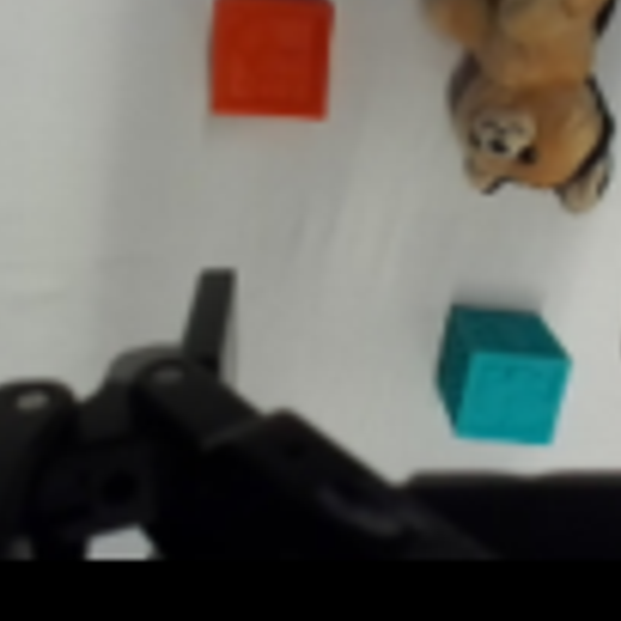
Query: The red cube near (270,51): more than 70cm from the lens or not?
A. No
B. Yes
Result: A
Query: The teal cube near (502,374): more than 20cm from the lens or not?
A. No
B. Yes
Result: B
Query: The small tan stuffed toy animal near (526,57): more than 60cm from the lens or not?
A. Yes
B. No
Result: B
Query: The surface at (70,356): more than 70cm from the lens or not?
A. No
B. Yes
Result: A
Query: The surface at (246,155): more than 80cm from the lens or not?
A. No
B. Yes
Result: A
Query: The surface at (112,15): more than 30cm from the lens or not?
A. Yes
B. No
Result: A
